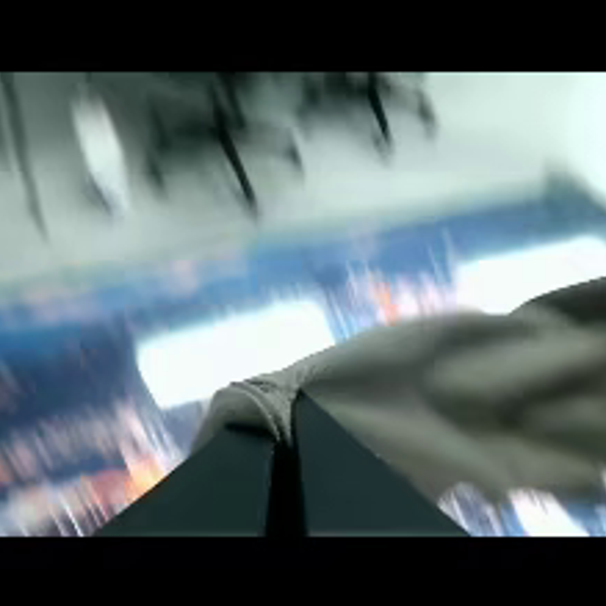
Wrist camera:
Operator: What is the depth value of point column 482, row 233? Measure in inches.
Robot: Approx. 45.8 in.
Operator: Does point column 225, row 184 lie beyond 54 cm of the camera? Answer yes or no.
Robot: Yes.
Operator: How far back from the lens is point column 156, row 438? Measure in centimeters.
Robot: Approx. 78.8 cm.
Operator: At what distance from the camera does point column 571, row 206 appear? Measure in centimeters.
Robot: Approx. 126.3 cm.
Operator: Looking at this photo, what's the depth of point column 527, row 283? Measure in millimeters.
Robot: Approx. 1075 mm.
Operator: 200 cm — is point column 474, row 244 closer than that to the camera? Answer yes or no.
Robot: Yes.
